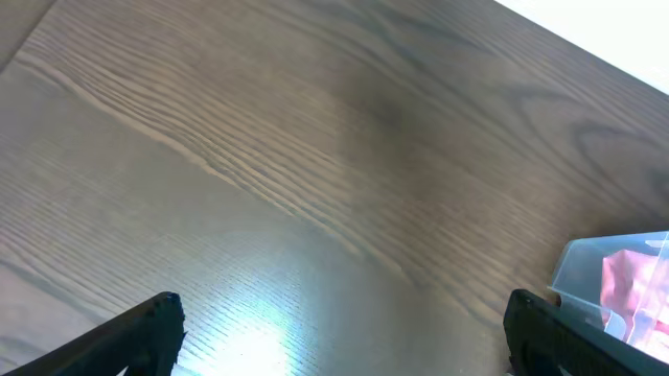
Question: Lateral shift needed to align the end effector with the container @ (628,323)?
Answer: right: 0.270 meters

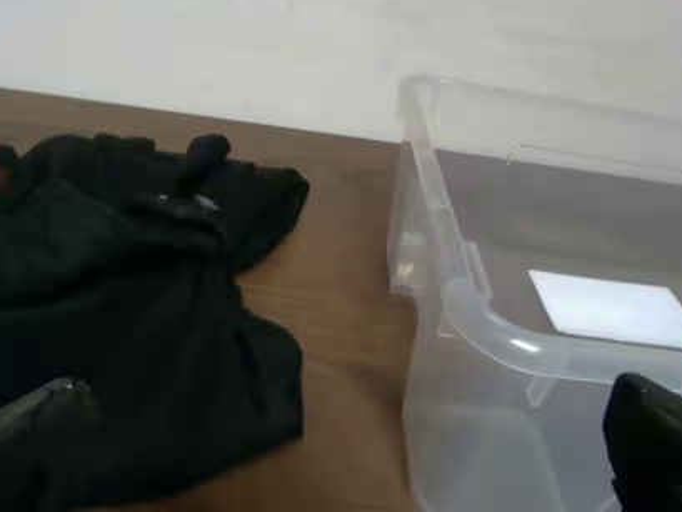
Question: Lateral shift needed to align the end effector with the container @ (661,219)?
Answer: right: 0.267 meters

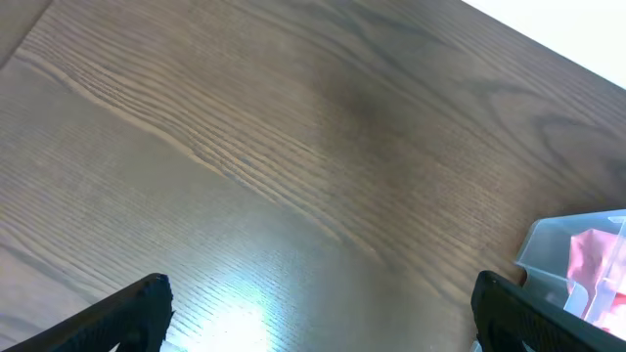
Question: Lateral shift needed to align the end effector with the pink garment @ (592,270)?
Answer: right: 0.281 meters

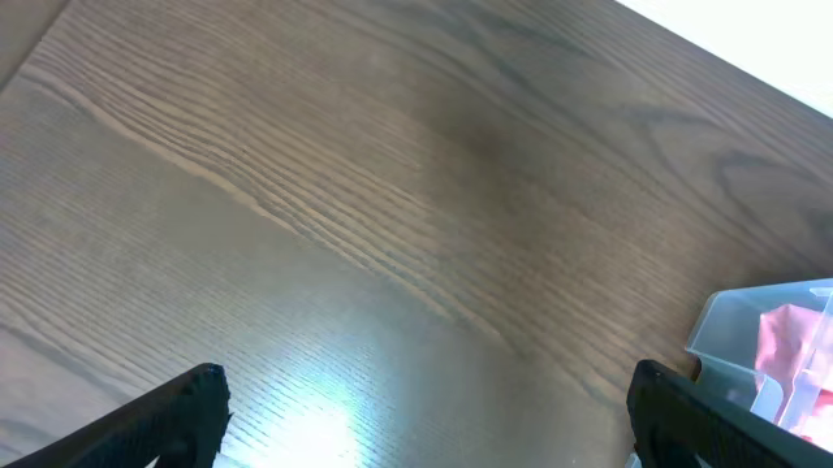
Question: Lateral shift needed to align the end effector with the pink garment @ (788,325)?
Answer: right: 0.289 meters

